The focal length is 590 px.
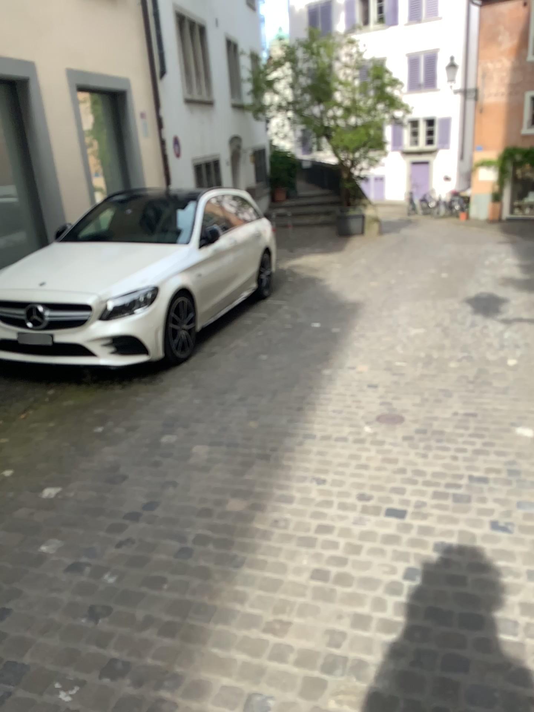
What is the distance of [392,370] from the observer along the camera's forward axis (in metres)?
4.64

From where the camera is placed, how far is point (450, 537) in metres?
2.49

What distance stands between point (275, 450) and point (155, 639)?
149cm

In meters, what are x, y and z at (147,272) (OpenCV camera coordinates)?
(-0.99, -0.63, 4.93)

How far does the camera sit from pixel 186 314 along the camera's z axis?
4.98 metres

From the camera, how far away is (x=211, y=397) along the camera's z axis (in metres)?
4.29

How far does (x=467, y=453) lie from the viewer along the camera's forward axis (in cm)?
320

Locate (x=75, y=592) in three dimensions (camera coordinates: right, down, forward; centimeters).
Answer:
(-75, 96, 230)

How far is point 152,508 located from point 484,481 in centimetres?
164

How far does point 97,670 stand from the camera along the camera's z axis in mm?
1920

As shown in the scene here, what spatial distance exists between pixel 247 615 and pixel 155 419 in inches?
79.7

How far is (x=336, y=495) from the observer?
2.87 meters

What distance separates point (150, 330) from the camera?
184 inches

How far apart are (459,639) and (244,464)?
5.08ft

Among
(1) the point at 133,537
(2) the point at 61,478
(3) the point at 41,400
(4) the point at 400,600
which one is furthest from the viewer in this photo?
(3) the point at 41,400

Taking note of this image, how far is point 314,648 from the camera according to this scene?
195cm

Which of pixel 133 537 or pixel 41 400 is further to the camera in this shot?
pixel 41 400

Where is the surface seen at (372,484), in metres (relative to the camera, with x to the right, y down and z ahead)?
(0.54, 0.68, 2.95)

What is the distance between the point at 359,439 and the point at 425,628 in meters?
1.52

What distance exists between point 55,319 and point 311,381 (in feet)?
6.67

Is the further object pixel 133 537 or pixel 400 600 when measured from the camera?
pixel 133 537

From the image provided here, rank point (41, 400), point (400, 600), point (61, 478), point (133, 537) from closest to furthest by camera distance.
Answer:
point (400, 600) < point (133, 537) < point (61, 478) < point (41, 400)

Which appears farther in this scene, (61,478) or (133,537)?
(61,478)
